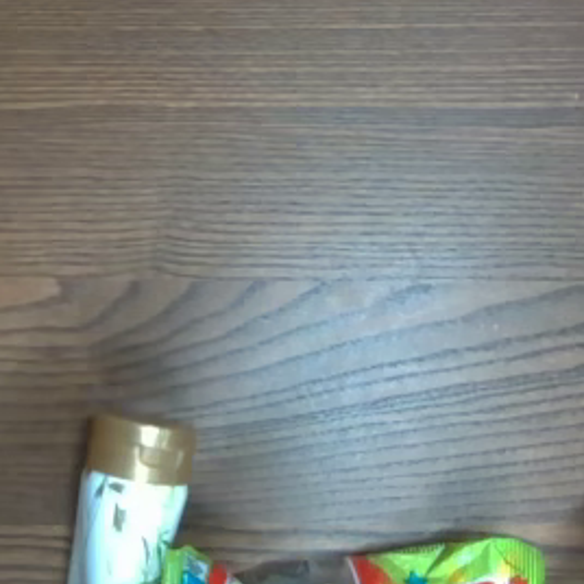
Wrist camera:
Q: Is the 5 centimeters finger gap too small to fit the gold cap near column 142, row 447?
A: No
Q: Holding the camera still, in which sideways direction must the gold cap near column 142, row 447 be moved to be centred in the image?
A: Right
